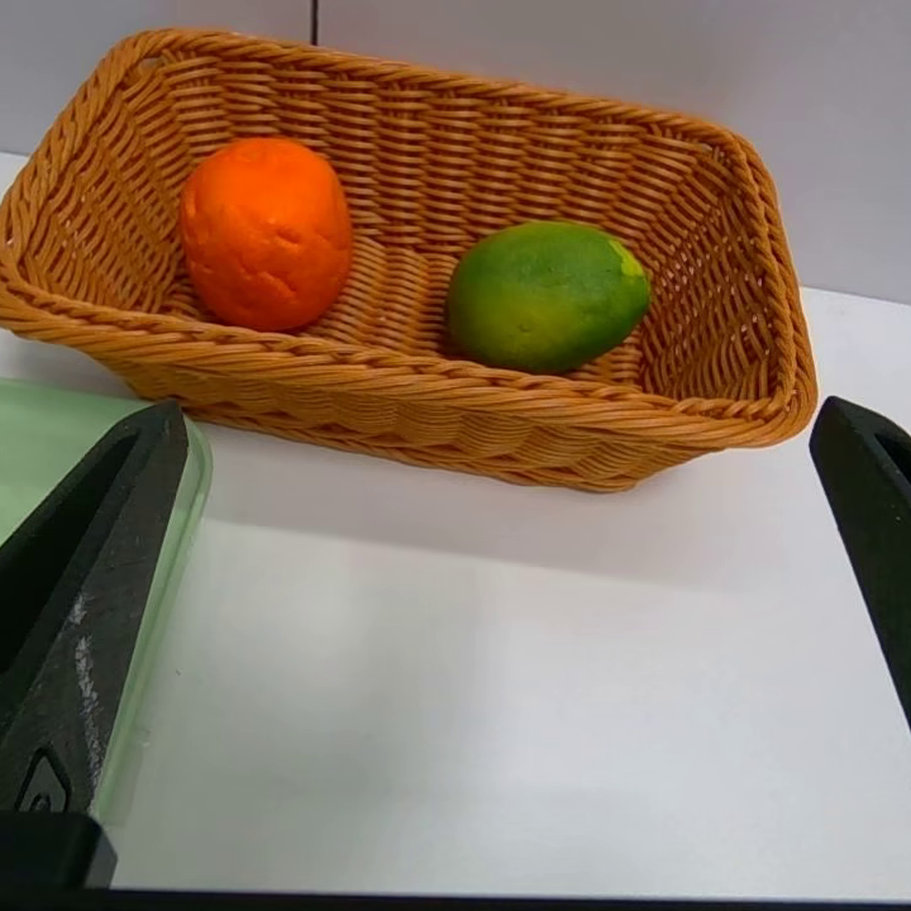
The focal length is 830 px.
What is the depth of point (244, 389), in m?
0.317
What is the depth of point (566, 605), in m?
0.332
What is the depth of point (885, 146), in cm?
40.5
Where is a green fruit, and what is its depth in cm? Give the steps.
Pixel: (544, 294)
Edge pixels: (448, 297), (649, 297)
Size in the image = 649 - 448 = 201 px
Actual size ≈ 8.3 cm
Distance = focal length · actual size / size in the image = 830 · 8.3 / 201 = 34.3 cm
